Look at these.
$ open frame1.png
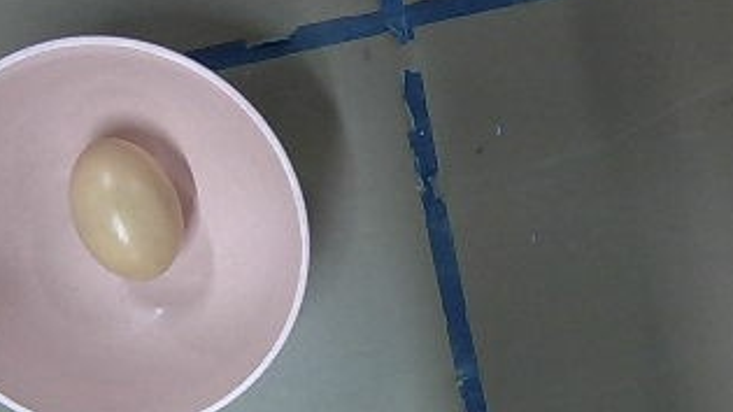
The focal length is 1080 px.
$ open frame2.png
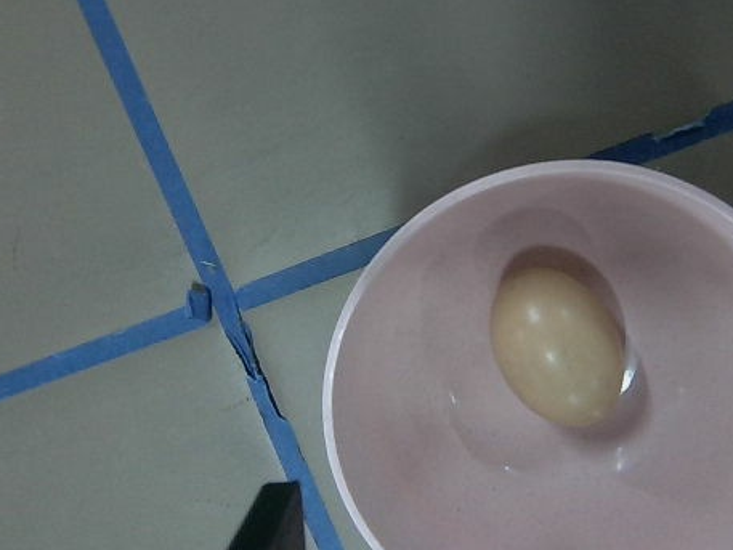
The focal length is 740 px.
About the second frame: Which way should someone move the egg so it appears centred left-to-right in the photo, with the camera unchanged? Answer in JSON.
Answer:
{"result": "left"}
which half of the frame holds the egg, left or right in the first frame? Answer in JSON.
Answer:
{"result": "left"}
